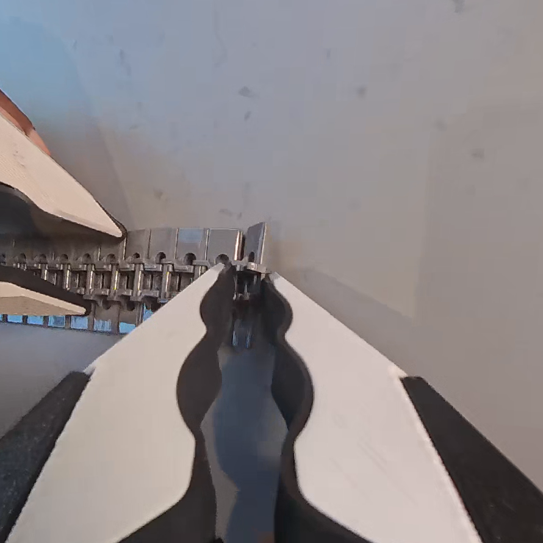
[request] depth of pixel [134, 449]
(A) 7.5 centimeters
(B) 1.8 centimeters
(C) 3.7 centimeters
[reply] (A) 7.5 centimeters
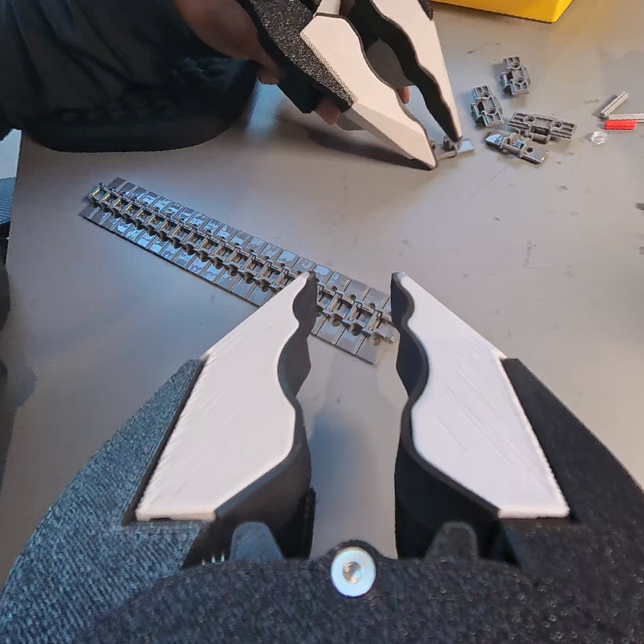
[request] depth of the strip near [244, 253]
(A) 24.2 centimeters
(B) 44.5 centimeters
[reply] (A) 24.2 centimeters
